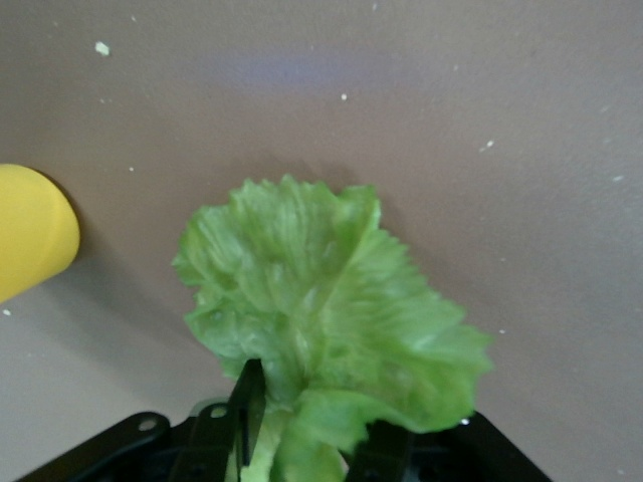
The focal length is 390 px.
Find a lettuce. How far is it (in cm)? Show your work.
Position in the image: (308, 290)
Edge pixels: (283, 178), (371, 421)
Span in the image = sqrt((371 - 283)^2 + (421 - 178)^2) = 258 px
Physical span: about 7.9 cm
Distance = focal length * physical span / span in the image = 390 * 7.9 / 258 = 11.9 cm
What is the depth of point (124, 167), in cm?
14.5
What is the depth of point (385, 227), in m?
0.129
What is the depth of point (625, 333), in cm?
12.4
